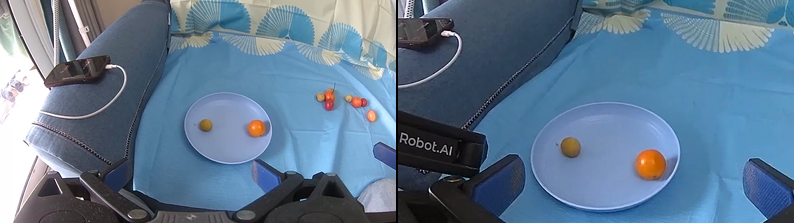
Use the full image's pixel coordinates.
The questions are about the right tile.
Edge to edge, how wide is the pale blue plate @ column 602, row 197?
18.8 cm
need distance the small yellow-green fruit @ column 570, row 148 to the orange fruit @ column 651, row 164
11.1 cm
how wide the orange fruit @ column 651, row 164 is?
3.8 cm
